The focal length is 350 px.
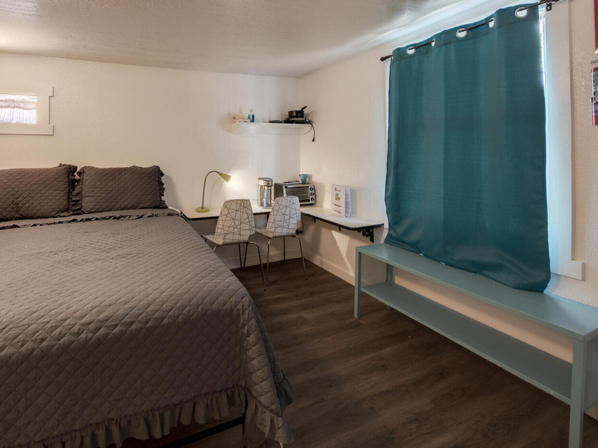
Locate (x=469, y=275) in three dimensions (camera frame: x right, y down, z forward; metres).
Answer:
(1.06, 0.32, 2.25)

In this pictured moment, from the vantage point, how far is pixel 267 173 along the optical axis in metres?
4.19

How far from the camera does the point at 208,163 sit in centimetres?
383

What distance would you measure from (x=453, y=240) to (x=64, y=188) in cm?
309

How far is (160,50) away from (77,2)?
3.26 feet

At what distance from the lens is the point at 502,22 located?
2.01 metres

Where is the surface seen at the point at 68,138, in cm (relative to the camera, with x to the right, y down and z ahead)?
(-220, -82, 316)

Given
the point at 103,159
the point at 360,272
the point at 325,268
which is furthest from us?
the point at 325,268

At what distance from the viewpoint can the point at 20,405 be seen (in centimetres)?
102

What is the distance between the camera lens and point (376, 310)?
296cm

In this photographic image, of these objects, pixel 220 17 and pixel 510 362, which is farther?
pixel 220 17

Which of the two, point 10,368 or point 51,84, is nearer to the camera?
point 10,368

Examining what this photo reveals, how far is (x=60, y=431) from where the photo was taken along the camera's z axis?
1080mm

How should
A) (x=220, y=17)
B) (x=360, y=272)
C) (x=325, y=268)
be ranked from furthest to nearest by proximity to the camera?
1. (x=325, y=268)
2. (x=360, y=272)
3. (x=220, y=17)

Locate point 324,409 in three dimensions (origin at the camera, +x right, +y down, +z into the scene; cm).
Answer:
(13, 95, 179)

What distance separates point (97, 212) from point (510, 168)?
304 centimetres

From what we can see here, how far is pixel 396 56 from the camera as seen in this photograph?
2750mm

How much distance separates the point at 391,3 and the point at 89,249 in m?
2.37

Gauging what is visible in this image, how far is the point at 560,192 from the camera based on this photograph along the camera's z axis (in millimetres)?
1900

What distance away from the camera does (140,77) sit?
3.41 meters

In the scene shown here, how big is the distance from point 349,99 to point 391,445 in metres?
2.88

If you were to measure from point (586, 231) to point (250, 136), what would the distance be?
3167mm
